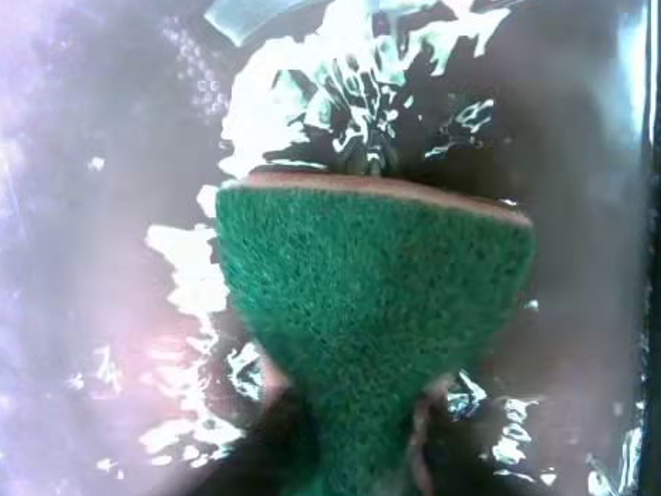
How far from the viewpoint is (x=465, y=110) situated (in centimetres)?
9.4

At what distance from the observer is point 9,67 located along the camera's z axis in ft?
0.348

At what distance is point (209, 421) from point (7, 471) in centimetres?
6.4

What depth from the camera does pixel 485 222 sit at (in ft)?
0.272

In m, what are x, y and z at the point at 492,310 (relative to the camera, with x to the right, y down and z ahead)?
(0.030, 0.012, 0.084)

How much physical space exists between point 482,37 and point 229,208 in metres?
0.061

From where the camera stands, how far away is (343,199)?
3.31 inches

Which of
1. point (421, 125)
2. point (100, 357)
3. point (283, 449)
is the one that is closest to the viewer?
point (283, 449)

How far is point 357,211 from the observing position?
83mm

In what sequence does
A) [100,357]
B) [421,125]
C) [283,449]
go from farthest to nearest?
1. [100,357]
2. [421,125]
3. [283,449]

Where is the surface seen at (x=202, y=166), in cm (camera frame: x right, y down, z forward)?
(-2.9, -1.8, 10.5)

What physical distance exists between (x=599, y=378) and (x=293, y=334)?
0.071m

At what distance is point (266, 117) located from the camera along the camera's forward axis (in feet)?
0.328

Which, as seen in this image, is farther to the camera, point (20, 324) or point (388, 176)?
point (20, 324)

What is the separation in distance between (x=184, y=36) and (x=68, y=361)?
0.282 ft

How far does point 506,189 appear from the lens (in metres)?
0.096

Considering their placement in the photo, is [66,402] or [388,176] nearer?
[388,176]

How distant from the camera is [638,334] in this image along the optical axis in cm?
9.9

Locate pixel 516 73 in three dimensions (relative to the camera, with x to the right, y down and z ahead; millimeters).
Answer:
(38, -35, 91)

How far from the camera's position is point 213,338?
114 mm

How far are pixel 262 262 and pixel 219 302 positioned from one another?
28 millimetres

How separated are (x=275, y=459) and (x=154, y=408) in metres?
0.068
